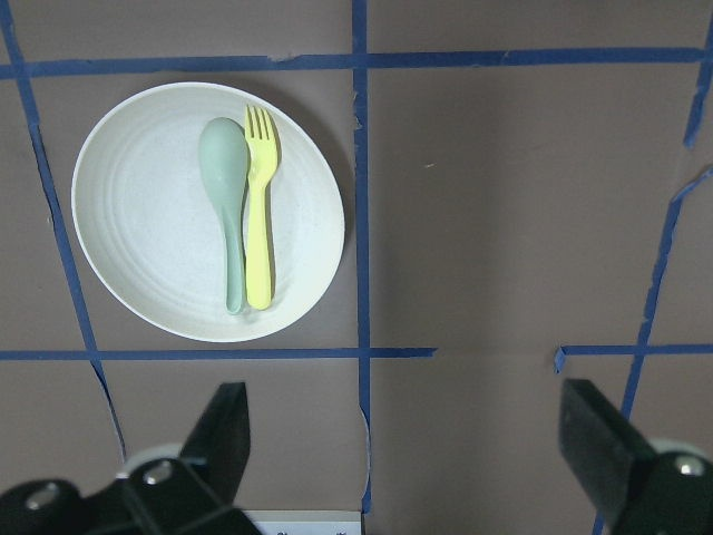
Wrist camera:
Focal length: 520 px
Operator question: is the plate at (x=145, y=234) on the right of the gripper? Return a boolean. false
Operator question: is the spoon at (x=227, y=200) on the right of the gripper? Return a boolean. false
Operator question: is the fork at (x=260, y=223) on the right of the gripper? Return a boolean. false
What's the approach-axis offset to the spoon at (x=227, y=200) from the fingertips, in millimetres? 233 mm
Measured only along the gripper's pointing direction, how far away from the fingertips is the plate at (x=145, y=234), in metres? 0.250 m
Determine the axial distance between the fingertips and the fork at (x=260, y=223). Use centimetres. 24.3 cm
